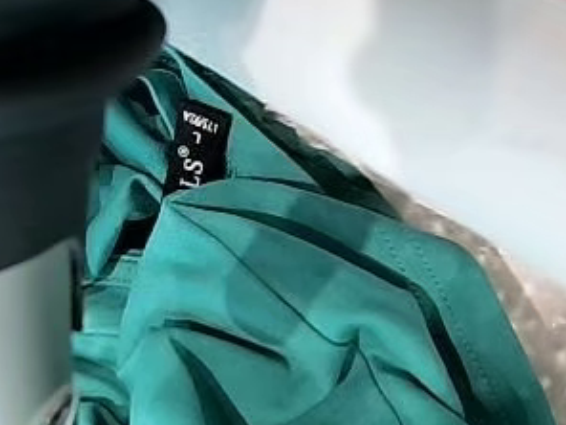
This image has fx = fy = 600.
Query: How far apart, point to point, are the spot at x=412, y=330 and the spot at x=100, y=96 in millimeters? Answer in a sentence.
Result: A straight line from the spot at x=412, y=330 to the spot at x=100, y=96 would be 119 mm long.
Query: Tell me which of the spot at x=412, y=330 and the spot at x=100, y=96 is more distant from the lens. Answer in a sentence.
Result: Seen from the camera, of the spot at x=412, y=330 and the spot at x=100, y=96 the further one is the spot at x=412, y=330.
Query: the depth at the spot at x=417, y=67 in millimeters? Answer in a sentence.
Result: The range from the camera to the spot at x=417, y=67 is 79 mm.
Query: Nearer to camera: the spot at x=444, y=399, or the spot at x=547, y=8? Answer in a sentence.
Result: In this photo, of the spot at x=444, y=399 and the spot at x=547, y=8, the one closer to the camera is the spot at x=547, y=8.
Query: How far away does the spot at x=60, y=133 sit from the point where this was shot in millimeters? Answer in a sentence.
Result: Measured from the camera, the spot at x=60, y=133 is 66 mm away.
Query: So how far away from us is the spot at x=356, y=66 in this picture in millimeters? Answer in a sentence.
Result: Along the camera's viewing axis, the spot at x=356, y=66 is 81 mm out.
